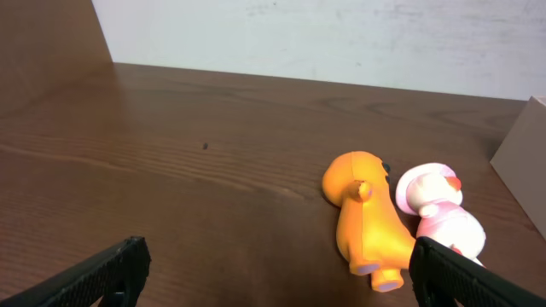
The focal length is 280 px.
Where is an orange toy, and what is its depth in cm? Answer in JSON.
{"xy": [376, 241], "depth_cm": 22.3}
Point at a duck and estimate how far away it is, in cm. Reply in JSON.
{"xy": [429, 193], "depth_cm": 27.9}
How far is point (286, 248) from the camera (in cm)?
27.3
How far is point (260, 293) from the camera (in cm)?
23.7
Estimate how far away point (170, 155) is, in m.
0.388
